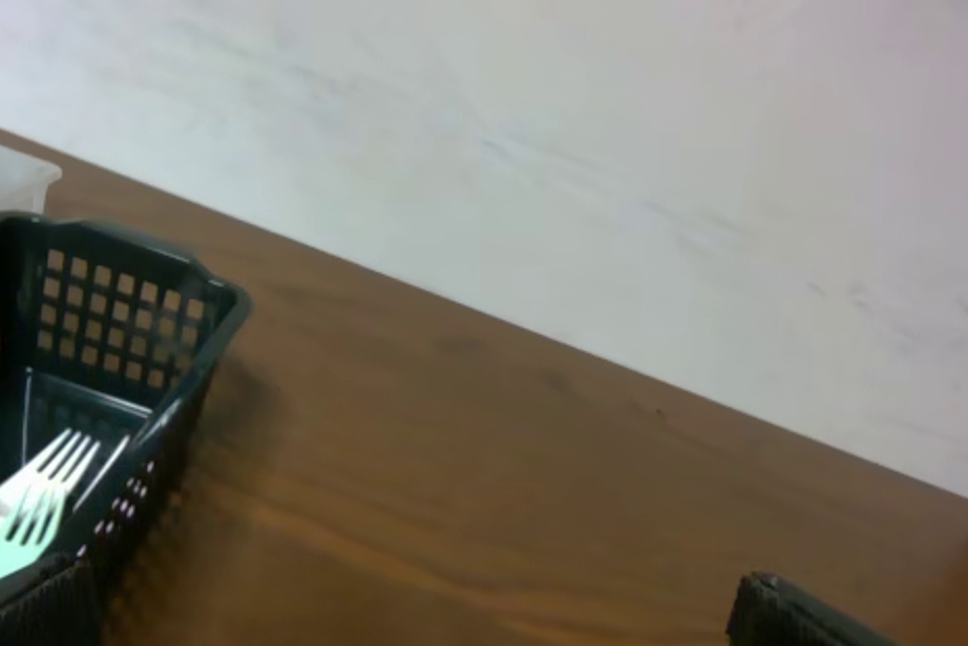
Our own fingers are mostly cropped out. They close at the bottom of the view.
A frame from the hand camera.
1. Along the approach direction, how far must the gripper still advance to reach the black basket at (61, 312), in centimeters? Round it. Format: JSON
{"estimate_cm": 24}
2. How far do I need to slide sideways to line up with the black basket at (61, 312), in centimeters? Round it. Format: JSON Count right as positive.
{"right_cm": -17}
